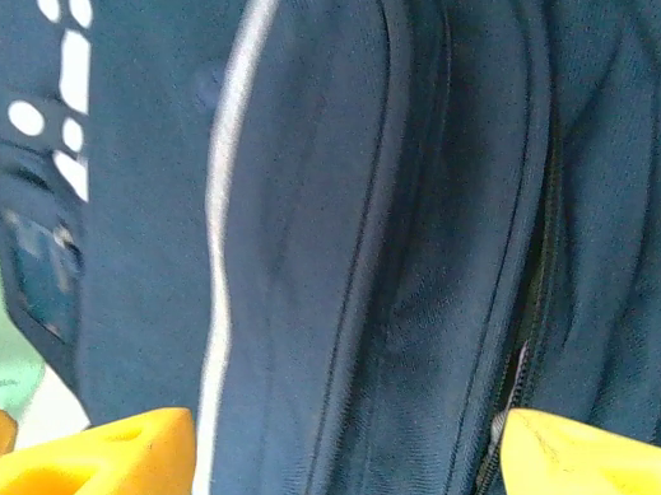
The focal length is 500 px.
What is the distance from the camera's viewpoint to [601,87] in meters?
0.12

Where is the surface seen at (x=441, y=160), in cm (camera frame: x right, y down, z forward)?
(2.8, -2.2, 12.7)

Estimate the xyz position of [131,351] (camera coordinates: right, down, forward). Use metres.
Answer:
(-0.091, 0.048, 0.230)

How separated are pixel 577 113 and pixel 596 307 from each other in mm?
48

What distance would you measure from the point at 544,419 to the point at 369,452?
0.240ft

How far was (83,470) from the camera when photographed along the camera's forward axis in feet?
0.24

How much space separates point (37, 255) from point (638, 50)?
0.34 metres

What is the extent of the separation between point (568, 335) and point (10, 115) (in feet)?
1.08

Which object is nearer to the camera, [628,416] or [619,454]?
[619,454]

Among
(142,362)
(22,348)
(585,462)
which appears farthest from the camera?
(22,348)

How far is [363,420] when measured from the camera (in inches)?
5.60

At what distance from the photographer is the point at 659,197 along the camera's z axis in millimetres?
120

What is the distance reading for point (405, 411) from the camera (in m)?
0.14

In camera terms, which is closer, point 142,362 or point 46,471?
point 46,471

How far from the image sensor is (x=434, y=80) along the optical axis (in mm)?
124

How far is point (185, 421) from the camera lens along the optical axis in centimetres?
9.0

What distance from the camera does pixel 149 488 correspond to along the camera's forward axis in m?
0.07

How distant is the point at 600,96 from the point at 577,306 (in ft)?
0.17

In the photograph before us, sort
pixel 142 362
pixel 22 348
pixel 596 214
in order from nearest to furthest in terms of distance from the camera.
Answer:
1. pixel 596 214
2. pixel 142 362
3. pixel 22 348

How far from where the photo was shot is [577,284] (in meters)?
0.12

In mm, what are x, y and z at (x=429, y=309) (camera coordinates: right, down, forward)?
(26, 16, 130)

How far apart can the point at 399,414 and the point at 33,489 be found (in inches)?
3.62

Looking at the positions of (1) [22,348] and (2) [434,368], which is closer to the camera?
(2) [434,368]
